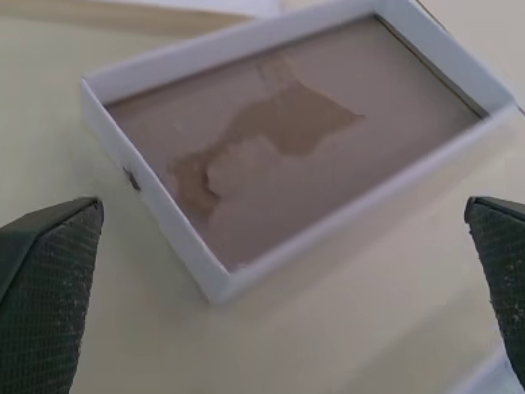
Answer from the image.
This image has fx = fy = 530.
1. What does the white box seen at column 154, row 70 measure across?
A: 14.4 cm
B: 21.1 cm
C: 9.8 cm
D: 6.7 cm
C
2. What's the distance to the white box seen at column 154, row 70 from the camera position?
A: 21.5 cm
B: 39.1 cm
C: 71.3 cm
D: 11.8 cm
A
